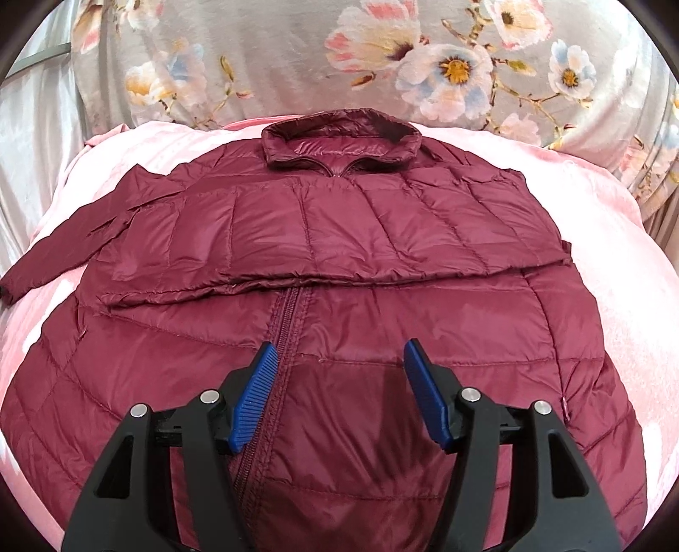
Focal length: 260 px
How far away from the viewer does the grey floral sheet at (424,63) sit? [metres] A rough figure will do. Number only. 0.37
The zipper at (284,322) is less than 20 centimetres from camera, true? Yep.
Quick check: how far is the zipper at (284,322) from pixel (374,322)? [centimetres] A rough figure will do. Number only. 5
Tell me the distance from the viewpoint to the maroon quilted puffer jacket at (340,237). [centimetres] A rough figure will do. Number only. 20
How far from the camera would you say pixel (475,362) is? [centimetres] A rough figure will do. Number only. 12
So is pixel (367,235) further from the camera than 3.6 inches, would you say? Yep.
